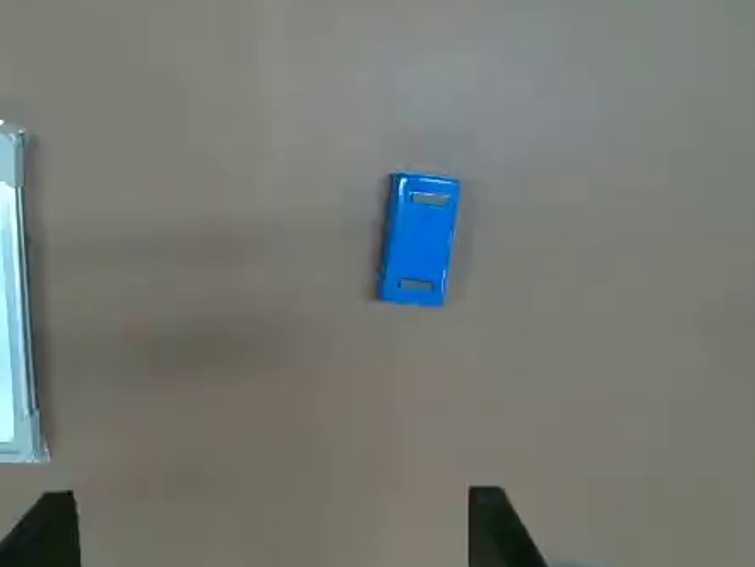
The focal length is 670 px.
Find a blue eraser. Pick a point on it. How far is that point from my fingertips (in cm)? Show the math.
Where the fingertips would meet: at (279, 492), depth ~ 15.6 cm
Blue eraser: at (420, 240), depth ~ 54.6 cm
Forward = object depth - fingertip depth = 54.6 - 15.6 = 39.0 cm
Right of the fingertips ~ 9.5 cm
Down from the fingertips ~ -7.0 cm
Total distance = sqrt(forward**2 + right**2 + down**2) = sqrt(39.0**2 + 9.5**2 + (-7.0)**2) = 40.7 cm
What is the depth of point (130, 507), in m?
0.623
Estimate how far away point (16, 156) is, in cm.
55.7
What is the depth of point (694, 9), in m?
0.549
